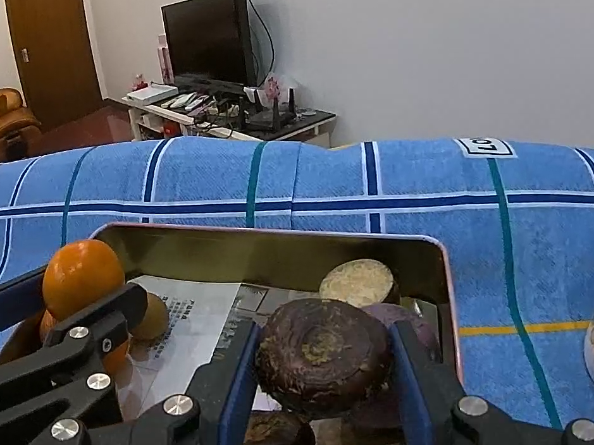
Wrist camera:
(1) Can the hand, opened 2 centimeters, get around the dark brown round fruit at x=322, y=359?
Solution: no
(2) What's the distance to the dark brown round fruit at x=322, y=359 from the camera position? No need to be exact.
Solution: about 10 centimeters
